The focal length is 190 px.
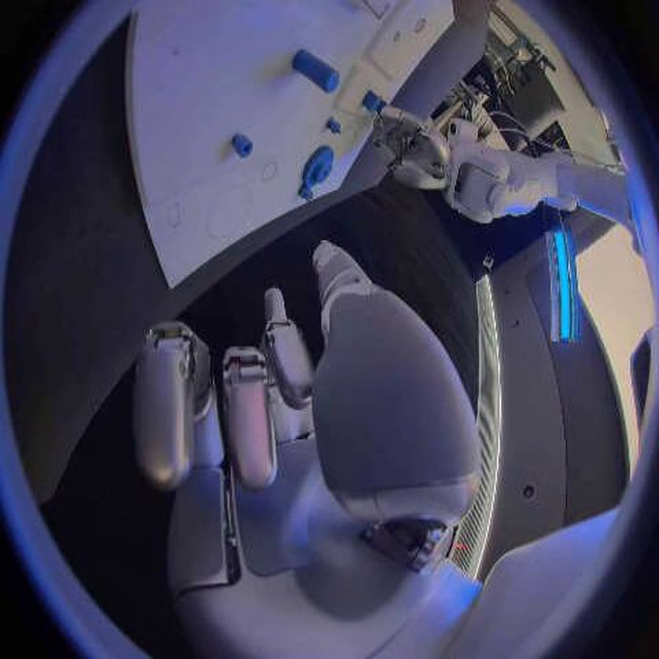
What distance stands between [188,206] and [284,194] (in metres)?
0.156

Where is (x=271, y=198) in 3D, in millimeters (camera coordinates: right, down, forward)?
(-74, -147, 228)

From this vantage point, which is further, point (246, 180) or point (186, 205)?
point (246, 180)

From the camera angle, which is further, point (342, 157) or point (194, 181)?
point (342, 157)

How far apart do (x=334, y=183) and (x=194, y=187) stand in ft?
1.054

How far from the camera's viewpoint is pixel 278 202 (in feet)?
0.823

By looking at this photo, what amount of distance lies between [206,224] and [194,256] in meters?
0.037

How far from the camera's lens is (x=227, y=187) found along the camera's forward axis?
0.150m

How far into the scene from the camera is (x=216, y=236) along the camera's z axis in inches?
7.52

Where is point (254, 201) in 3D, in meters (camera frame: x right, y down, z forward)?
(-0.089, -0.131, 0.204)

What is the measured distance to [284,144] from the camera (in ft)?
0.547

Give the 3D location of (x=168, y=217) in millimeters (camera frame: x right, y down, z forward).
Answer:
(-133, -76, 113)

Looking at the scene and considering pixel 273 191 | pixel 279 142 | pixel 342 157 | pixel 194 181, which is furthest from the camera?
pixel 342 157

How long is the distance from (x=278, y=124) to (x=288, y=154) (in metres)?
0.051

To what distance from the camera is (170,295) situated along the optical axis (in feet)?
0.629

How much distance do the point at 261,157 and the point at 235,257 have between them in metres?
0.158

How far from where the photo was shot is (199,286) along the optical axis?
24.2 cm

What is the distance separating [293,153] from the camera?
0.189m

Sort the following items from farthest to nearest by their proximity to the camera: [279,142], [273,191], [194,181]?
[273,191] → [279,142] → [194,181]

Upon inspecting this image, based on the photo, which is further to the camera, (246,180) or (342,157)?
(342,157)

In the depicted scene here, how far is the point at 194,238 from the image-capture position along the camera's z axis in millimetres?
160

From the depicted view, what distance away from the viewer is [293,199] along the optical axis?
0.279 metres

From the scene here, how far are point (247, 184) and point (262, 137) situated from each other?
4.8 cm
